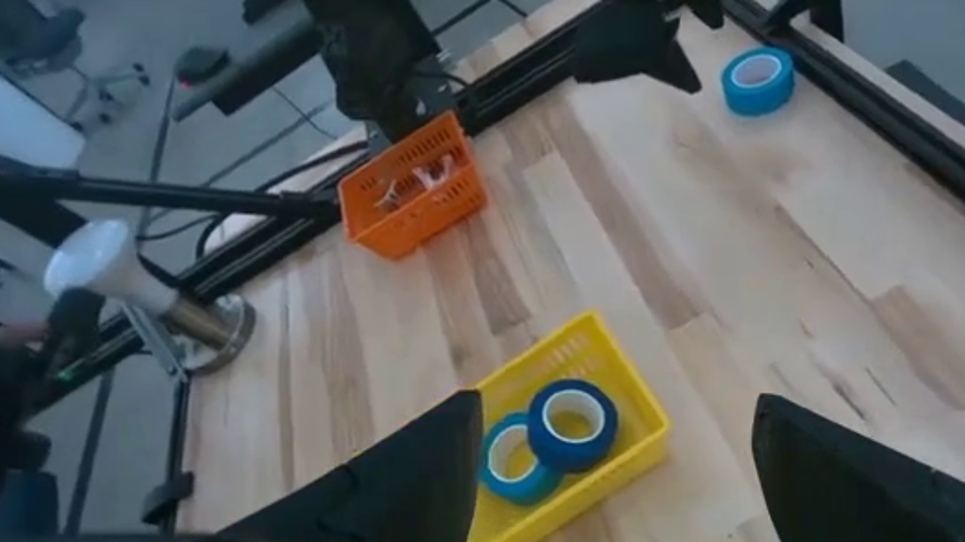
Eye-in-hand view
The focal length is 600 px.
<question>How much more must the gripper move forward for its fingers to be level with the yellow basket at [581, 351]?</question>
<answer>It's 0.309 m.</answer>
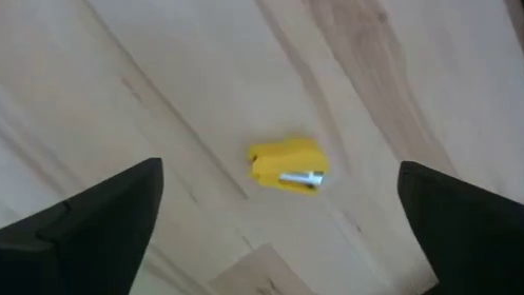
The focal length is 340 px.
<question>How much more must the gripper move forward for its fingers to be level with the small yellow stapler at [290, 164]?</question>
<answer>It's 0.049 m.</answer>
